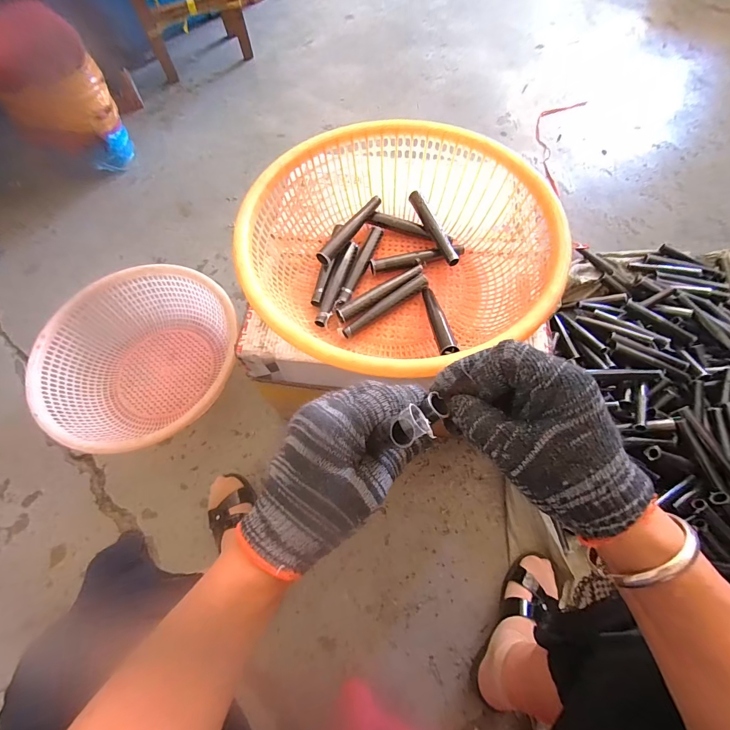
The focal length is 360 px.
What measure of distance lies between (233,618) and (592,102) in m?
1.604

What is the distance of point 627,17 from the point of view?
1.368 metres

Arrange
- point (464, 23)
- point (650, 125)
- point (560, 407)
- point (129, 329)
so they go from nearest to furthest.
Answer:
1. point (560, 407)
2. point (129, 329)
3. point (650, 125)
4. point (464, 23)

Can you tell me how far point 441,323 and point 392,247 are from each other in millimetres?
190

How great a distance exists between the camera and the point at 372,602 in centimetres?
64.4

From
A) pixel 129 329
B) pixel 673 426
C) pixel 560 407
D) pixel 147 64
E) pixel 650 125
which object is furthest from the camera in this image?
pixel 147 64

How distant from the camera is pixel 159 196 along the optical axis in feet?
3.470

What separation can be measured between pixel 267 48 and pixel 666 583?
1.784 m

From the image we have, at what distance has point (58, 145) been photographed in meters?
1.007

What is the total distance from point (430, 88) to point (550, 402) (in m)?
1.395

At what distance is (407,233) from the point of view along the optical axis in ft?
1.990

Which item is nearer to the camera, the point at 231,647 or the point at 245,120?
the point at 231,647

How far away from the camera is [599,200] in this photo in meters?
1.017

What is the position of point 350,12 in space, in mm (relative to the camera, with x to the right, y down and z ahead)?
(-54, -1363, 1407)

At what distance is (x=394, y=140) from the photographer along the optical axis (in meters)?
0.550

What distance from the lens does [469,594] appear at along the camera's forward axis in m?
0.643

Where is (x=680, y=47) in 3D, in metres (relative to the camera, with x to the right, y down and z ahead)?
(1.106, -1.115, 1.277)

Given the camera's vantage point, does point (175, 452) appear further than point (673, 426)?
Yes

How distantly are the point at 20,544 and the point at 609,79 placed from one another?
204.6 cm

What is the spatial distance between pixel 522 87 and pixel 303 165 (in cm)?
110.3

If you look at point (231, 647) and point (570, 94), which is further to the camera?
point (570, 94)

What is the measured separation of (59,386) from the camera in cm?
73.3

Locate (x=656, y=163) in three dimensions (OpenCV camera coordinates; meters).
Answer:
(0.838, -0.579, 1.047)
